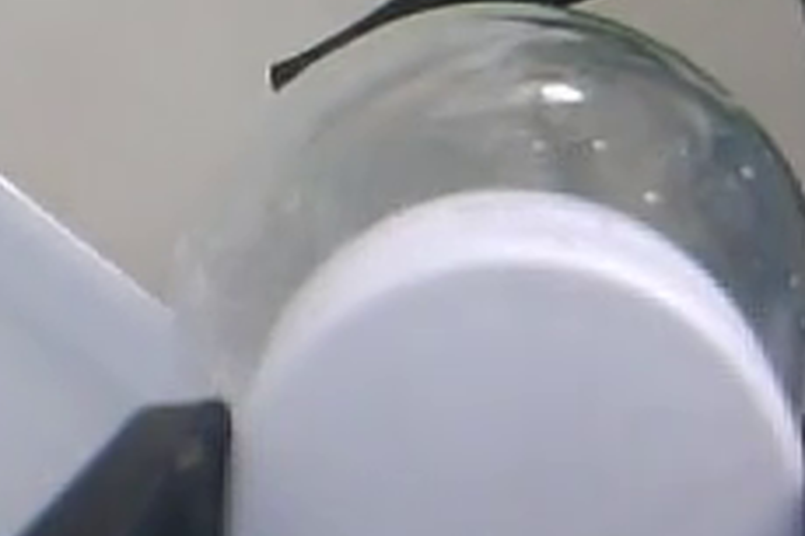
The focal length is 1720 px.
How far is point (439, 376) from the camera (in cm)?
10.5
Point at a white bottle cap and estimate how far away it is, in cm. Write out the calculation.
Position in the image: (523, 460)
Edges: (232, 511), (803, 511)
Span in the image = 803 - 232 = 571 px
Real span ≈ 3.5 cm
Depth = focal length · real span / span in the image = 1720 · 3.5 / 571 = 10.5 cm
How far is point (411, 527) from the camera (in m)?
0.10
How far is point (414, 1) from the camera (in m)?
0.21
